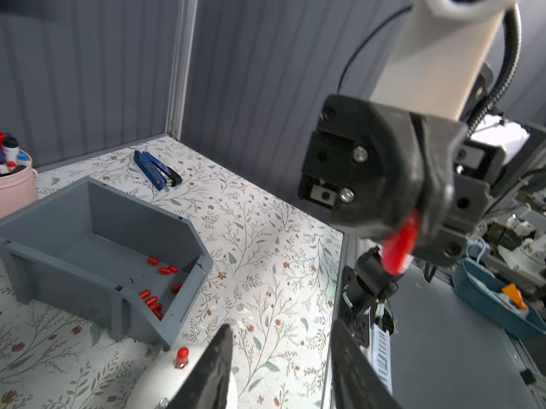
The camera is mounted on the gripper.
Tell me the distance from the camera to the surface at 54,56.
18.7 inches
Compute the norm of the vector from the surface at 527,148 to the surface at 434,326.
18.4 inches
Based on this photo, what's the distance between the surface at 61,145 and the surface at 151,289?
17.0 inches
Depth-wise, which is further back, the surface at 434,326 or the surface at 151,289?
the surface at 434,326
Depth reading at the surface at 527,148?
12.2 inches
